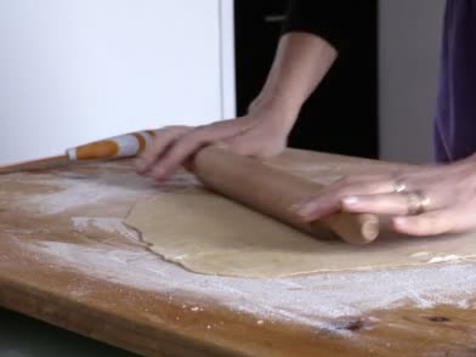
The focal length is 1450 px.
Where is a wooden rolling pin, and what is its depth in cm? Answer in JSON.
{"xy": [277, 196], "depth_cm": 133.7}
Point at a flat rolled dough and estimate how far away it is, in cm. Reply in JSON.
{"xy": [293, 250], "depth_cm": 124.1}
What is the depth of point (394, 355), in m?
0.993
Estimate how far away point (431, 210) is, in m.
1.228
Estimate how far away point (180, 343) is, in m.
1.021
